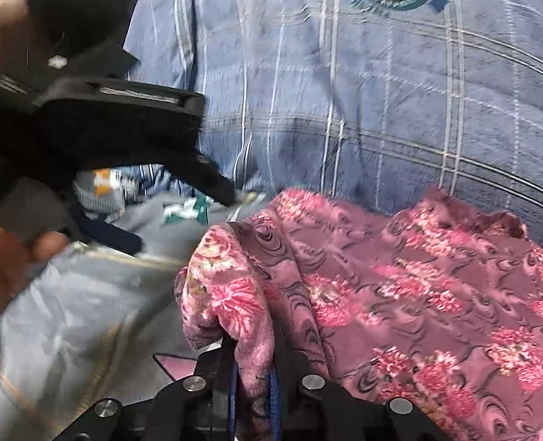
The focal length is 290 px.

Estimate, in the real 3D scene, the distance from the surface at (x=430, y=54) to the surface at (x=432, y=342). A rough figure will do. 11in.
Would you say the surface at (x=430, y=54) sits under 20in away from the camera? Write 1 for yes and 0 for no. 1
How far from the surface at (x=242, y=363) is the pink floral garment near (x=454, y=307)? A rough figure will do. 6in.
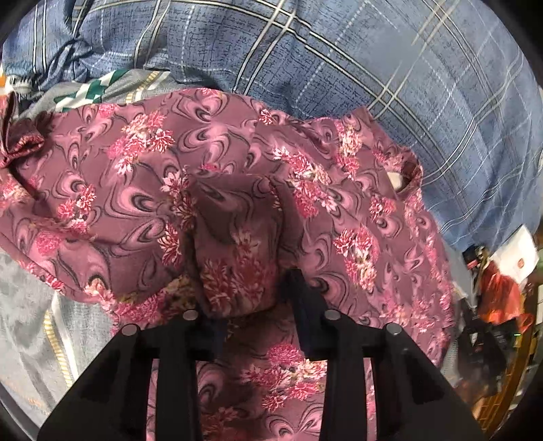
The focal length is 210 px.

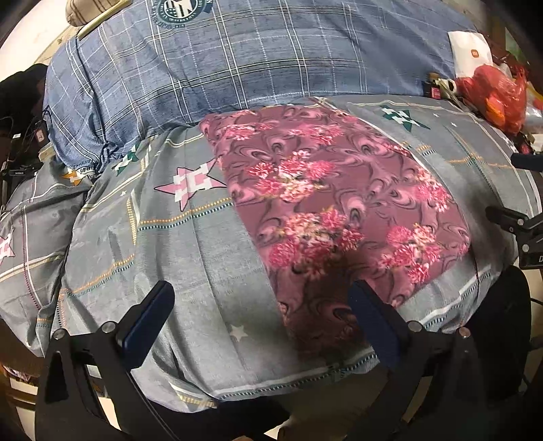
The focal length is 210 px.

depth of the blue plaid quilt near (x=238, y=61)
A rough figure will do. 13in.
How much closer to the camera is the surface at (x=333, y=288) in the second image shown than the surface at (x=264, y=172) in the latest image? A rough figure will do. 2in.
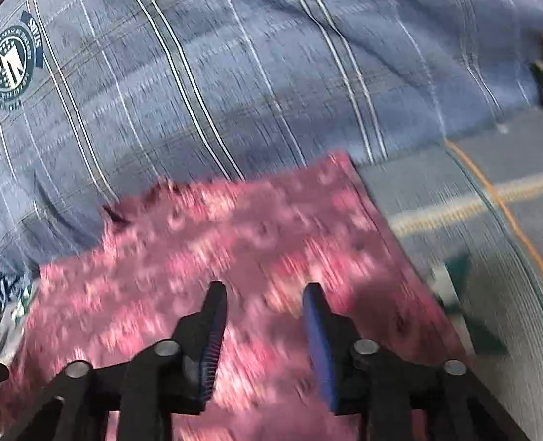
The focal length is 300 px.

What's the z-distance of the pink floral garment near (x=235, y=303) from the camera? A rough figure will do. 8in.
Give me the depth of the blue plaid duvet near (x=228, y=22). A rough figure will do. 9in.
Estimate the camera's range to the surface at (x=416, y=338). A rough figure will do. 5in.
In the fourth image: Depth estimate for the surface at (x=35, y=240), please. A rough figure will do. 14in.
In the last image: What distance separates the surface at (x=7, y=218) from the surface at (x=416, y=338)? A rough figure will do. 21in.
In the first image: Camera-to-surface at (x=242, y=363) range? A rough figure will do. 4in.
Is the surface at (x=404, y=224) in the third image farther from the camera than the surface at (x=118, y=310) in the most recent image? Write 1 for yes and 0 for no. 0
